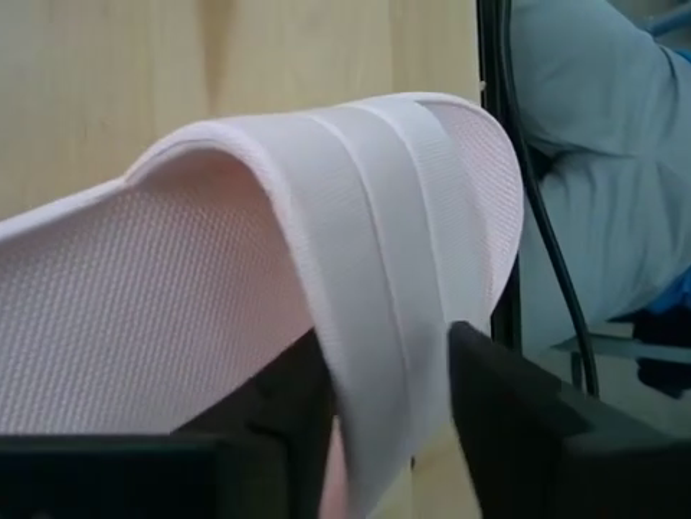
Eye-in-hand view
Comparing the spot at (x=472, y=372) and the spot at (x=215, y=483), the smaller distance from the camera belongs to the spot at (x=215, y=483).
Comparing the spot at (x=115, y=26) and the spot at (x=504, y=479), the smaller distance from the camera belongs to the spot at (x=504, y=479).
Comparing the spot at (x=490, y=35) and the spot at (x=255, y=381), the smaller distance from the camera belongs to the spot at (x=255, y=381).
